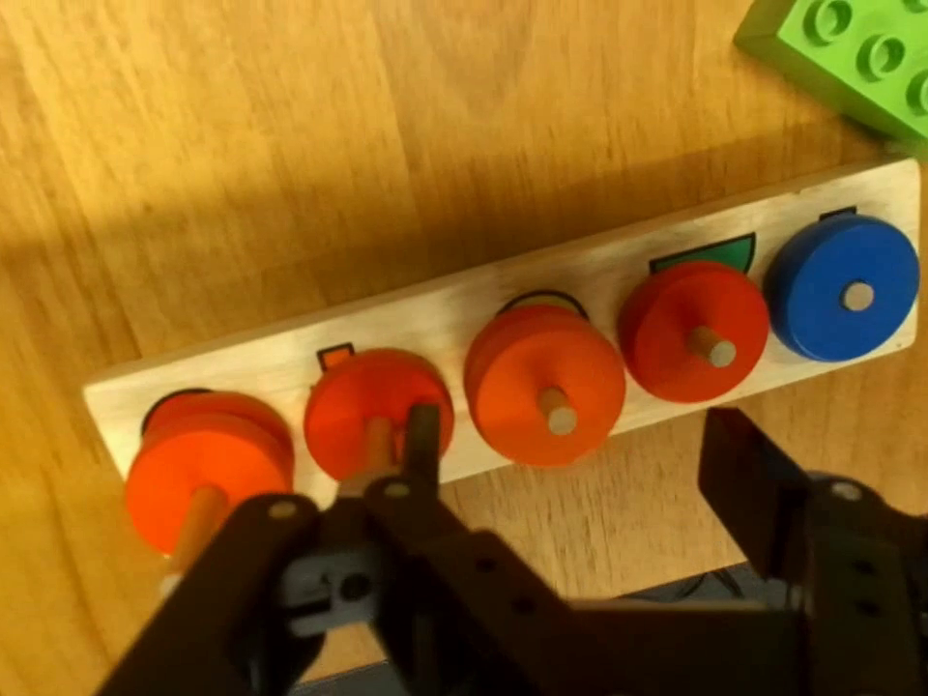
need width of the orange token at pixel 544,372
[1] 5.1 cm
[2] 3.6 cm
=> 2
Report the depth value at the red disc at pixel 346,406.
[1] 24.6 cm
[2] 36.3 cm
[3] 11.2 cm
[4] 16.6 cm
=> 4
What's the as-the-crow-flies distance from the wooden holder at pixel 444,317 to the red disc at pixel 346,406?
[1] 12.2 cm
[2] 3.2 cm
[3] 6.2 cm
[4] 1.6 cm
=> 2
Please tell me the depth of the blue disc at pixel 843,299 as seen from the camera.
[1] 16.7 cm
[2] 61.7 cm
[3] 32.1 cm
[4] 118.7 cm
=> 1
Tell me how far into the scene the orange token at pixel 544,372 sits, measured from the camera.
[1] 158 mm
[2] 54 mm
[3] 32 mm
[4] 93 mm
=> 1
